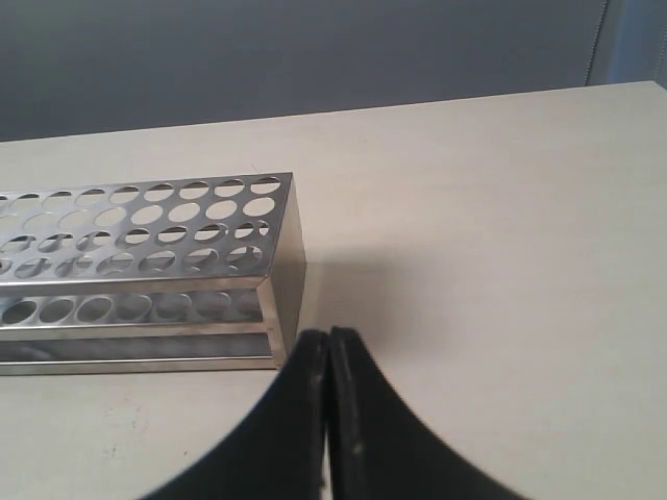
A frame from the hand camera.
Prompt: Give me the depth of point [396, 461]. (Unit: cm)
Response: 6.7

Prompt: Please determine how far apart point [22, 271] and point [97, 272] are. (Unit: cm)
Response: 5.3

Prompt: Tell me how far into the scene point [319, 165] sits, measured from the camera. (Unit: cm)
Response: 54.9

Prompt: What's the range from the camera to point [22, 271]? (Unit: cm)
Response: 31.8

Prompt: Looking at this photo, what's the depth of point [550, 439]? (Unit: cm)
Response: 28.3

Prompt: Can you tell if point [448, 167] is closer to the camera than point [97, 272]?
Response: no

